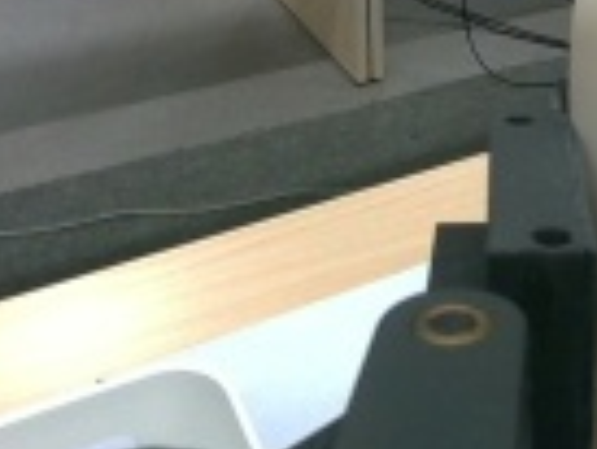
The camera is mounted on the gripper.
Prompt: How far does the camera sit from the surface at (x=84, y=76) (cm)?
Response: 206.7 centimeters

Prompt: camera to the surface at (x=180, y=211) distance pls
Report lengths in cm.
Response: 166.8 centimeters

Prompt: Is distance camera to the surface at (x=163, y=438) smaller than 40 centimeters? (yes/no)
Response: Yes

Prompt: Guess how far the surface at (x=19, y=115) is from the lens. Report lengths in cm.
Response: 196.0 centimeters

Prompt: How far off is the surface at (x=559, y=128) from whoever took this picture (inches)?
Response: 4.2 inches

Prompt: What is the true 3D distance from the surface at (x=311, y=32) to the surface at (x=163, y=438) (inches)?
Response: 74.3 inches

